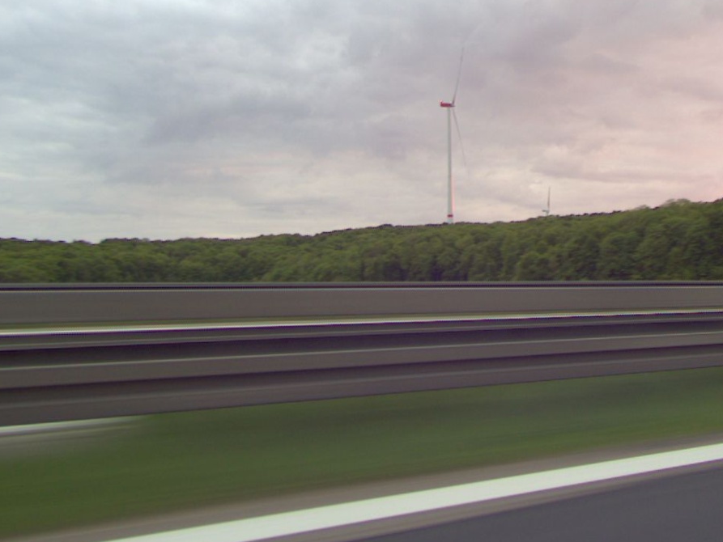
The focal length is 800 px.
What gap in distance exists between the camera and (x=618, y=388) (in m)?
7.13

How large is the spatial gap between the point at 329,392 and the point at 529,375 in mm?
1682

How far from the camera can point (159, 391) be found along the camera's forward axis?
5037 mm

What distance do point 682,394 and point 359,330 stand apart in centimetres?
318

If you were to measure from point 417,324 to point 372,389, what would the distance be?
9.56 feet

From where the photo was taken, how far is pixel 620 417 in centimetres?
638

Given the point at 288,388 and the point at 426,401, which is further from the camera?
the point at 426,401

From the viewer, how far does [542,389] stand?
737cm

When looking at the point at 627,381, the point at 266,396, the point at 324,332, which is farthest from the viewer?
the point at 324,332

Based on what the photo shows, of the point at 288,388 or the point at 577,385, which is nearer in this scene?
the point at 288,388

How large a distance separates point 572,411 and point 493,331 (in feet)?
6.79

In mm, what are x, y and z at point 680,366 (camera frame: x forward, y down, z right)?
(6773, 818, 2827)

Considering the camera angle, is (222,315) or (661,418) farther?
(661,418)

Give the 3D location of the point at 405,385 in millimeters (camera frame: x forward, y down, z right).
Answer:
(5694, 779, 325)

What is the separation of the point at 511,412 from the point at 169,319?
9.56 ft

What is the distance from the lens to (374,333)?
311 inches

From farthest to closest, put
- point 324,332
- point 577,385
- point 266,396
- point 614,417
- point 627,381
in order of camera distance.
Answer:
point 324,332 → point 627,381 → point 577,385 → point 614,417 → point 266,396

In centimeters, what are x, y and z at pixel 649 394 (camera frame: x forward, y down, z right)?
(704, 109, 264)

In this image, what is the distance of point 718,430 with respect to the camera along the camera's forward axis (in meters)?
6.27

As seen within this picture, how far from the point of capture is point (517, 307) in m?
6.37

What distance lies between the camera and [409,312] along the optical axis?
5947 millimetres

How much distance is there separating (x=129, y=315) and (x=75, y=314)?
0.98ft

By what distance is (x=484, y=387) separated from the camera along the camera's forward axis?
671cm
